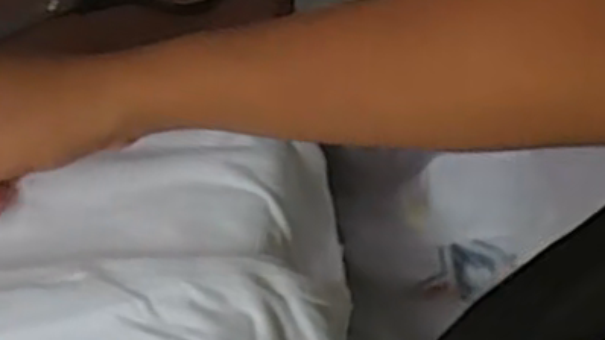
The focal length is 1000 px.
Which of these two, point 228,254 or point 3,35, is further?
point 3,35

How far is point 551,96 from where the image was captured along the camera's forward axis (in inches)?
15.14

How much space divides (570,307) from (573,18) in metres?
0.108

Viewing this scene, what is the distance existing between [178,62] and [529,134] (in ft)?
0.477

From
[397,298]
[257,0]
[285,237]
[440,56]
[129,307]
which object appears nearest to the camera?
[440,56]

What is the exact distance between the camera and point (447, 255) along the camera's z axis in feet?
2.710

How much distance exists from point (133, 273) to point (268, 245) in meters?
0.075

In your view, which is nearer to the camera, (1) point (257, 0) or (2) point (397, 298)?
(1) point (257, 0)

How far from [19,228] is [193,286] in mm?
95

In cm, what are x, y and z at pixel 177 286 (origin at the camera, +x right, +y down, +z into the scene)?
(-5.9, 5.5, 47.1)

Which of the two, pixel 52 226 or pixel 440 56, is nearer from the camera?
pixel 440 56

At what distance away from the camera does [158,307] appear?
0.467 metres

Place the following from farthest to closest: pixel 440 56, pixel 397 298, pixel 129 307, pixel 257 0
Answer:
pixel 397 298 > pixel 257 0 > pixel 129 307 > pixel 440 56

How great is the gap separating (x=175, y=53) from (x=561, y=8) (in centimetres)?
15.4

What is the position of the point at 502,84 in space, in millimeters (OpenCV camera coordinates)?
(76, -33, 389)

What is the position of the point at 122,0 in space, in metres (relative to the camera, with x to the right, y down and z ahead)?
(-0.104, -0.098, 0.568)

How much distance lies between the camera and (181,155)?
0.511 meters

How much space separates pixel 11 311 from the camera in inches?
17.82

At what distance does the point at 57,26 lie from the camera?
1.839 ft

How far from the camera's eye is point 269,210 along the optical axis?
52.0 cm

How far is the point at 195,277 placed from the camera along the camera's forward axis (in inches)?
18.65

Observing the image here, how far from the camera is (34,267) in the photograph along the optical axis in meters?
0.471
